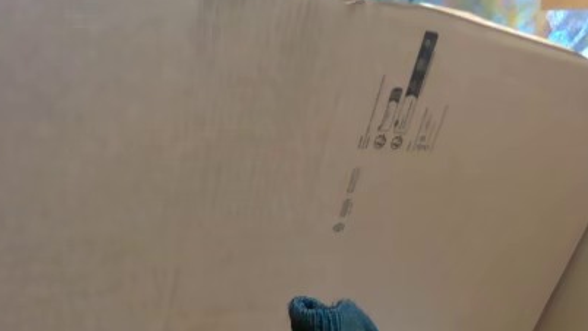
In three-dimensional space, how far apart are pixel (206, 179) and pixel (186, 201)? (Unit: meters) 0.026 meters
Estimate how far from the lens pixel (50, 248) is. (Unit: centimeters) 37.8 centimeters
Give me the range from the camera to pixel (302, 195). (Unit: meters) 0.479 meters
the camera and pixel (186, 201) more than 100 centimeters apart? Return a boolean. False
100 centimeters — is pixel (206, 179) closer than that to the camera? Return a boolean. True
